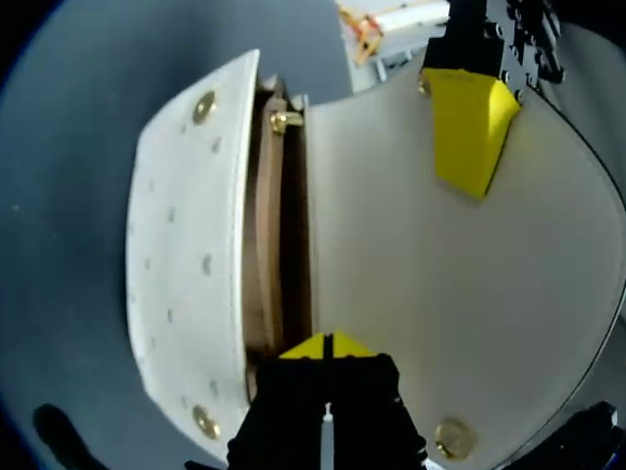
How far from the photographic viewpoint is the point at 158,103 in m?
0.165

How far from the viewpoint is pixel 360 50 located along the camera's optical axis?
2.246 meters

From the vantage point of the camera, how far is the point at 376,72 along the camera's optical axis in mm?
2820

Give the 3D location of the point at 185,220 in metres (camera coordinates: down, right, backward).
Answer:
(-0.009, -0.073, -0.117)

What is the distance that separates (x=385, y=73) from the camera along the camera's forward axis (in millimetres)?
2687

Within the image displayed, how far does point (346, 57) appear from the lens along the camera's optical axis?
47.4cm

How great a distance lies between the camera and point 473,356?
0.205 ft

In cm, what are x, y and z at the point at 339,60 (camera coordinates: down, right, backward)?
(-43.4, 5.7, -44.5)

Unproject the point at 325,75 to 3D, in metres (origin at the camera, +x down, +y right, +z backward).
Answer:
(-0.332, 0.020, -0.394)

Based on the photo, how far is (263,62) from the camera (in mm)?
271

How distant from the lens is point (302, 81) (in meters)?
0.338

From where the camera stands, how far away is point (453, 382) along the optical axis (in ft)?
0.220
